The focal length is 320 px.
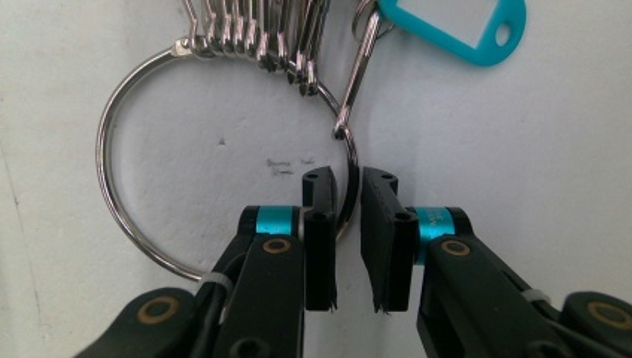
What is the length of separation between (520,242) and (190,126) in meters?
0.117

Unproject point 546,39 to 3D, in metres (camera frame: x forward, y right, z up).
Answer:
(0.093, 0.067, 0.040)

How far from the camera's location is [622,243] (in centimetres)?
10.5

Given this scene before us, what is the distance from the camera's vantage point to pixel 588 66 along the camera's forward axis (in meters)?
0.094

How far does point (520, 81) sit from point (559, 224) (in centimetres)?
4.9

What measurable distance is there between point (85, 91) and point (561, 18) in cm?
14.9

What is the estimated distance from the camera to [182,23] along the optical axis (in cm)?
10.0

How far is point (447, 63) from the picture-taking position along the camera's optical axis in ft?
0.317

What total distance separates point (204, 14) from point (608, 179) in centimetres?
13.6

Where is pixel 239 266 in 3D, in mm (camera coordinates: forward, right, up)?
(71, -17, -19)

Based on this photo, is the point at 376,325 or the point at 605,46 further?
the point at 376,325

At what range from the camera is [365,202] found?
87 millimetres

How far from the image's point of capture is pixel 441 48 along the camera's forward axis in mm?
96

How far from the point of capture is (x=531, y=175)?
4.01 inches

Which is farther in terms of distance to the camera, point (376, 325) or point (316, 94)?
point (376, 325)

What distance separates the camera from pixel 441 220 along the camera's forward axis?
0.075 meters

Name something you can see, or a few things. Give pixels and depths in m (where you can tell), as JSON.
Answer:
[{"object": "large metal key ring", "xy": [100, 160]}, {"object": "teal tag", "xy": [455, 23], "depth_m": 0.092}]
